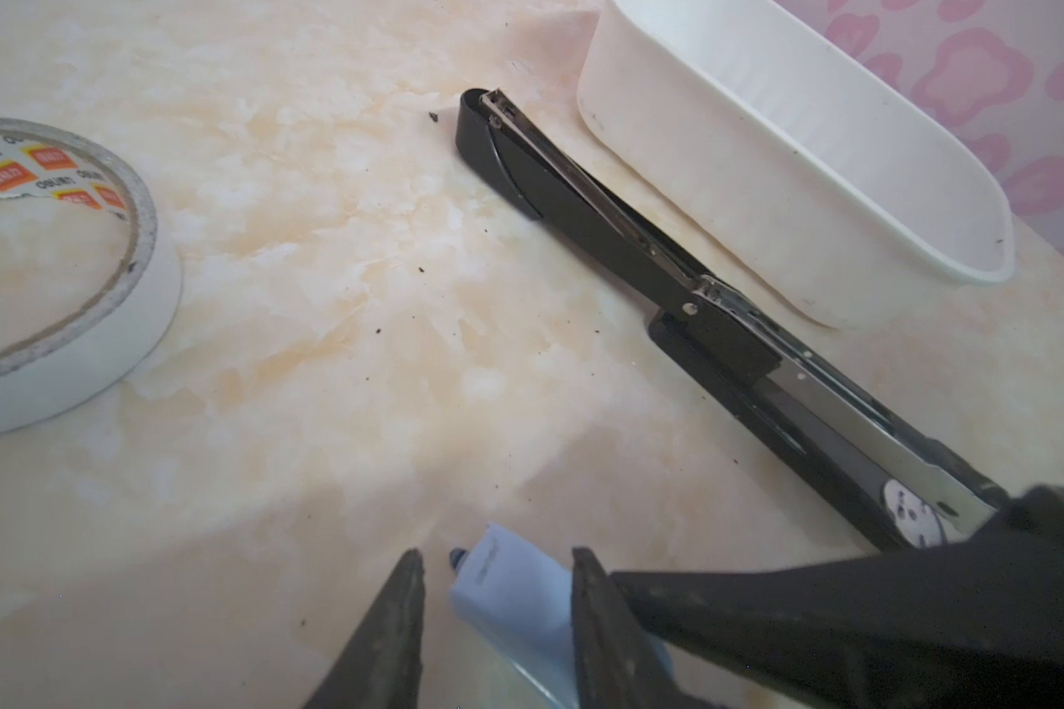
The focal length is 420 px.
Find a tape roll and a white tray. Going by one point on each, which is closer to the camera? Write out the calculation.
Tape roll: at (41, 386), depth ≈ 11.1 cm
White tray: at (844, 195), depth ≈ 18.6 cm
Compare the depths: 11.1 < 18.6
Answer: tape roll
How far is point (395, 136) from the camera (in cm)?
21.7
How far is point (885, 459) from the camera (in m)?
0.17
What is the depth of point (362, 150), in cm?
20.5
